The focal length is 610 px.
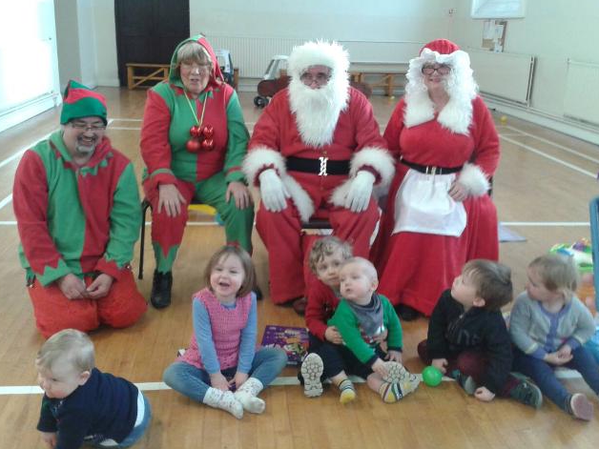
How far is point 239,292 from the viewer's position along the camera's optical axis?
2.20 metres

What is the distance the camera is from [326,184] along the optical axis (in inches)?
117

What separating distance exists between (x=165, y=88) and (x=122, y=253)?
3.04ft

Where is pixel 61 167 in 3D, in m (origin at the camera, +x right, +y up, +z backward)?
(-0.98, 0.23, -2.52)

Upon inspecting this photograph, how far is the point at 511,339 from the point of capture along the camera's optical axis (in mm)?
2285

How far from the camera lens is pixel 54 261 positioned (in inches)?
98.5

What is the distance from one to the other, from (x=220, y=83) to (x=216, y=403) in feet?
5.63

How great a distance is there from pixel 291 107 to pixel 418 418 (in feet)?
5.22

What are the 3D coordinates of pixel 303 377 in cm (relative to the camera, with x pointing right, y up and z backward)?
(2, -55, -220)

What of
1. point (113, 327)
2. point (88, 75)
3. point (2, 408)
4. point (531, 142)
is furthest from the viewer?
point (88, 75)

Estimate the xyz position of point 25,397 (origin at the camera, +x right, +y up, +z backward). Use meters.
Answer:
(-0.96, -0.60, -2.14)

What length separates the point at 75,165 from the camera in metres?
2.54

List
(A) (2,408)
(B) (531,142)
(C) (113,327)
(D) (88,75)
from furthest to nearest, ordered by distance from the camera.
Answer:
(D) (88,75) > (B) (531,142) > (C) (113,327) > (A) (2,408)

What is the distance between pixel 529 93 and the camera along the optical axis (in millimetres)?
8888

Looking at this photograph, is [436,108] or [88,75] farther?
[88,75]

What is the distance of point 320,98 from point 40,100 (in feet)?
21.5

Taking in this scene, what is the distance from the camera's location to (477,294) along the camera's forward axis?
2.18m

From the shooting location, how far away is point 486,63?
10.0m

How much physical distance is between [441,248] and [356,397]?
946 millimetres

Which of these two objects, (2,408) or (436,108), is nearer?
(2,408)

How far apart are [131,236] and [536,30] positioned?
7.85m

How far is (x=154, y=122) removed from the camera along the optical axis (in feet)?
9.84

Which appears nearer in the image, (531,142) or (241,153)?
(241,153)
